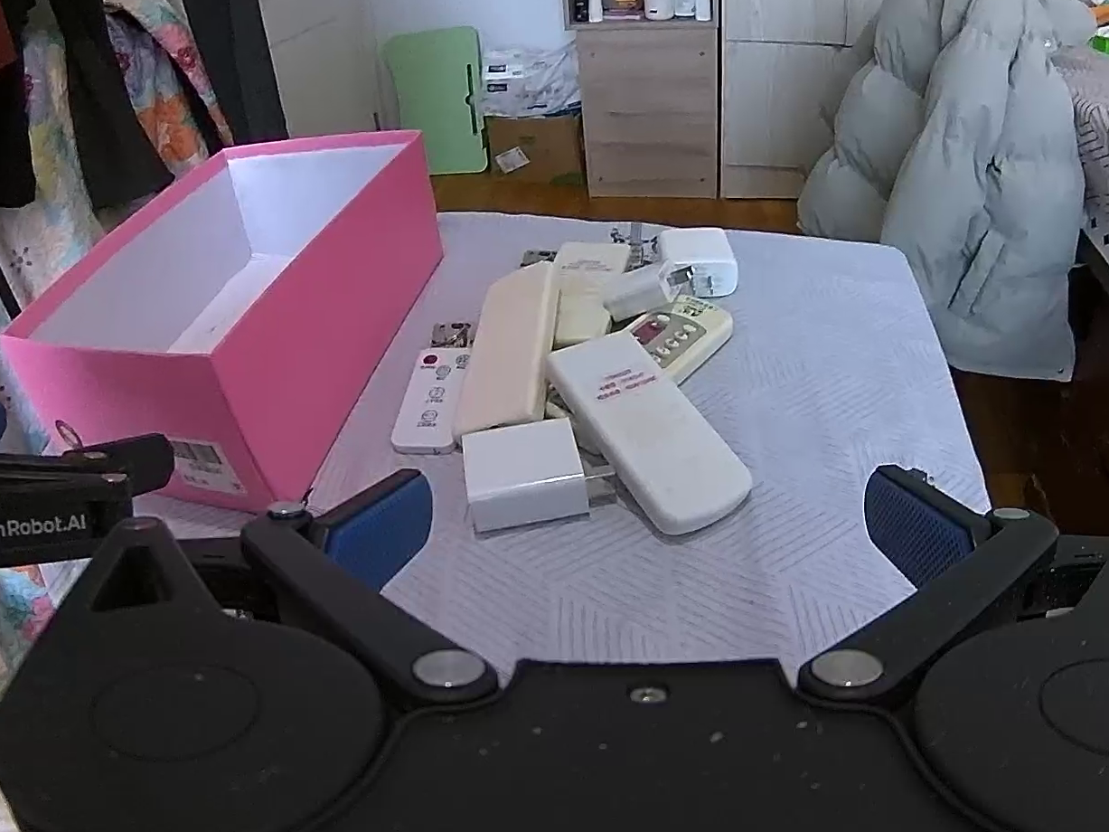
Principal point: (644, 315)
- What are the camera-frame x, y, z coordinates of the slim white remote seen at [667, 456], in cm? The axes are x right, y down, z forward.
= (1.0, 6.3, 33.0)
